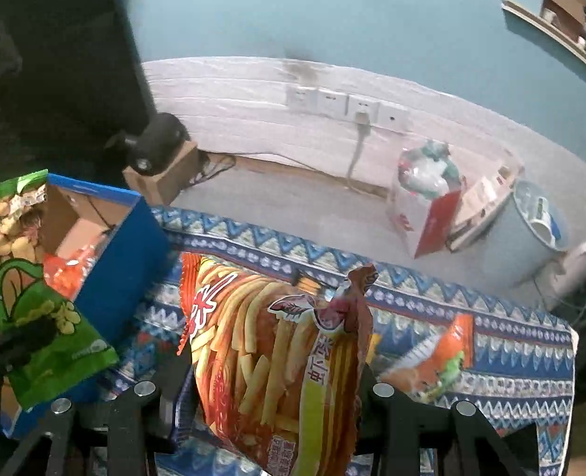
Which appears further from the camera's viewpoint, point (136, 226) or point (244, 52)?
point (244, 52)

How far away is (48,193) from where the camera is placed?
1.083 ft

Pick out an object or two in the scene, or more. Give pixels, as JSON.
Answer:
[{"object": "green bag", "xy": [12, 287]}]

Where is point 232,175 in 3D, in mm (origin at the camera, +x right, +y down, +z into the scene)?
(-213, -225, 998)

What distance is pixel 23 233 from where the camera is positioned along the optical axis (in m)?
0.104

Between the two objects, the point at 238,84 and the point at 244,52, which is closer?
the point at 244,52

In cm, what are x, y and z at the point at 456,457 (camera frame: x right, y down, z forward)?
(4.3, 5.3, 4.8)

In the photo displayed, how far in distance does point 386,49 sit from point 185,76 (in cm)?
60.5

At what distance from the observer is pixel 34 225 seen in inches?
4.38

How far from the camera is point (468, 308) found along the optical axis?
31.6 centimetres

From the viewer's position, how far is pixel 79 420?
5.3 cm

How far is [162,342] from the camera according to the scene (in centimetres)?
28.4

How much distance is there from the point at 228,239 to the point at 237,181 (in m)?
0.657

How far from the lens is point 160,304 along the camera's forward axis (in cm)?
31.8

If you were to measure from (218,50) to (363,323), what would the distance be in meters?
0.860

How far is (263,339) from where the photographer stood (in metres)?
0.080

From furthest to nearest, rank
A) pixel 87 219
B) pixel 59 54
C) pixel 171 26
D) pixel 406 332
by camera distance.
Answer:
1. pixel 171 26
2. pixel 59 54
3. pixel 87 219
4. pixel 406 332

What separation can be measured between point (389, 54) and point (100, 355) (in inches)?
30.65
